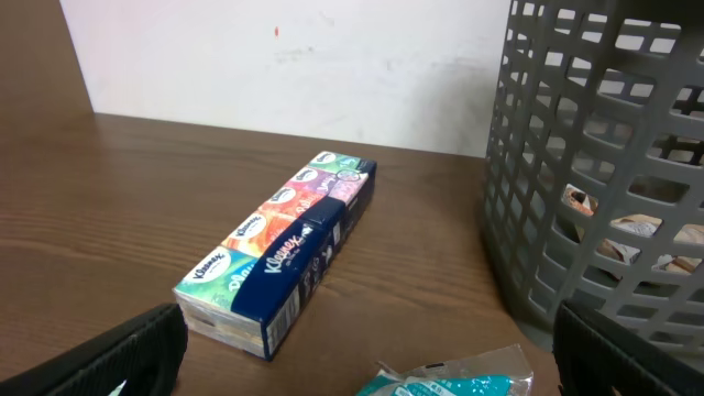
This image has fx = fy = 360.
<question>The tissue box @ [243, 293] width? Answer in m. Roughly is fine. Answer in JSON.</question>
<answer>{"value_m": 0.08}</answer>
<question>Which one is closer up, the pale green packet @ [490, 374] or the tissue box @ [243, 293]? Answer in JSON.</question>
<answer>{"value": "pale green packet"}</answer>
